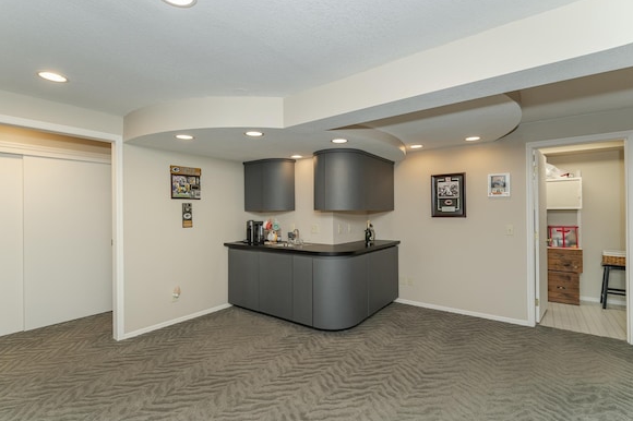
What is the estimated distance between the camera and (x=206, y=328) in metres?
3.68

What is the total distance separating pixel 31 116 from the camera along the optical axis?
108 inches

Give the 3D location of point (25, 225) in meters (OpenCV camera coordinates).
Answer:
(-3.34, 0.17, 3.60)

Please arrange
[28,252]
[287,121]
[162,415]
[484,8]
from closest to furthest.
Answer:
[484,8] < [162,415] < [287,121] < [28,252]

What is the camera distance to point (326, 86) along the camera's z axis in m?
2.46

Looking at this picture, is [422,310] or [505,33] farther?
[422,310]

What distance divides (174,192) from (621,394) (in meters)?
4.50

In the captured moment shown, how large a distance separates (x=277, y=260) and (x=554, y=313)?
3.72m

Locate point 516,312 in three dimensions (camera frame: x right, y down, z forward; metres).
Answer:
(2.36, 1.20, 3.79)

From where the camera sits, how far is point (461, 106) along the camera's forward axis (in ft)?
8.66

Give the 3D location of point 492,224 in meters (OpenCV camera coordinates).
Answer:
(2.17, 0.17, 3.95)

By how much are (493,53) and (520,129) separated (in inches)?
96.2

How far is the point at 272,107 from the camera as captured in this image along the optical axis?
109 inches

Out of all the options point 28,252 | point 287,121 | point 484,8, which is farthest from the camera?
point 28,252

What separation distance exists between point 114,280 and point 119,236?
1.62 ft

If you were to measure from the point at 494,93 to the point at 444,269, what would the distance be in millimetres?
2795

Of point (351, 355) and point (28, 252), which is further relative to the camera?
point (28, 252)

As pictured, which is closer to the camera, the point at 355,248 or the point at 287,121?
the point at 287,121

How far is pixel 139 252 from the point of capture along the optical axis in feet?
11.5

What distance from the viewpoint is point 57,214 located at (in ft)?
12.6

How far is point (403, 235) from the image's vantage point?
463cm

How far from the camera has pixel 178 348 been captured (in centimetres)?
315

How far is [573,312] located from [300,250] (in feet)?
12.3
